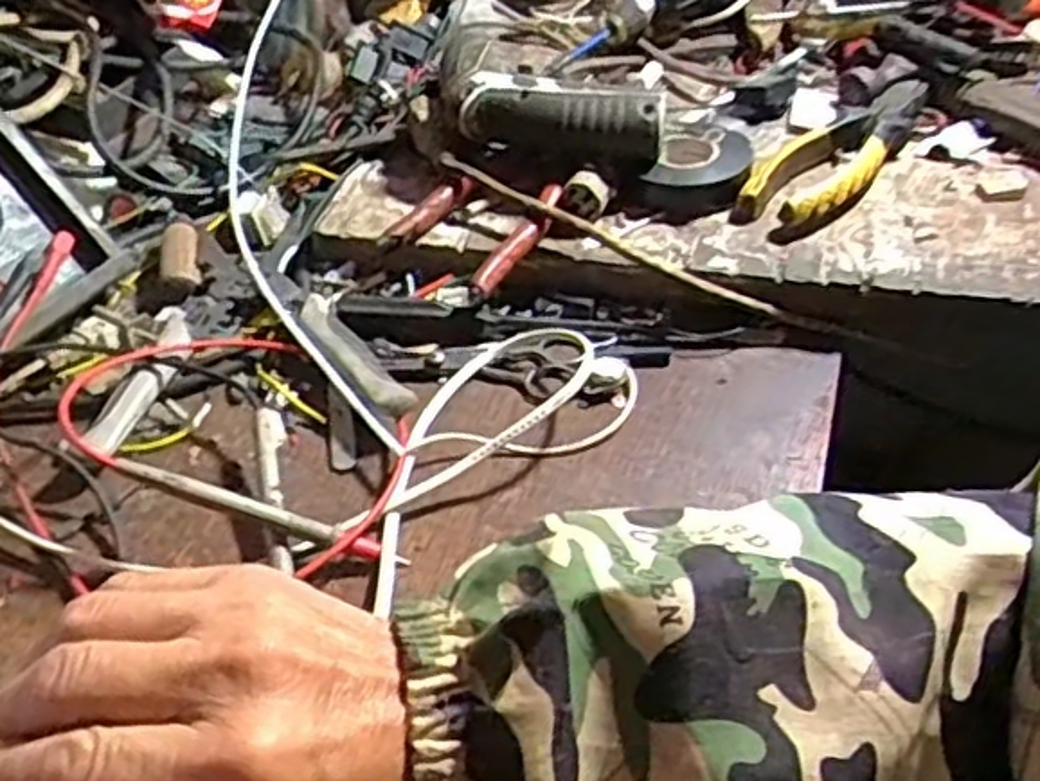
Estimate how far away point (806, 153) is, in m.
0.59
